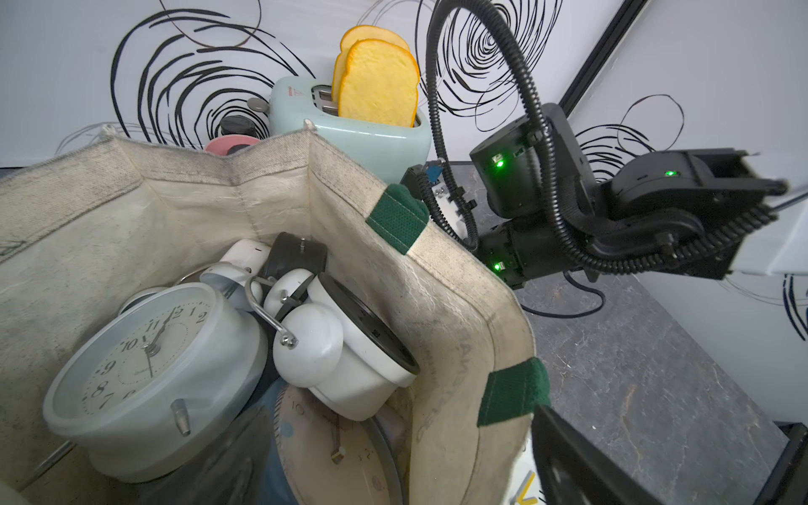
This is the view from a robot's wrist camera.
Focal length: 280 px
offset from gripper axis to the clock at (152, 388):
Left by 14.1 centimeters, then down by 4.7 centimeters.
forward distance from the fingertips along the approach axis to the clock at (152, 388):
4.9 centimeters.
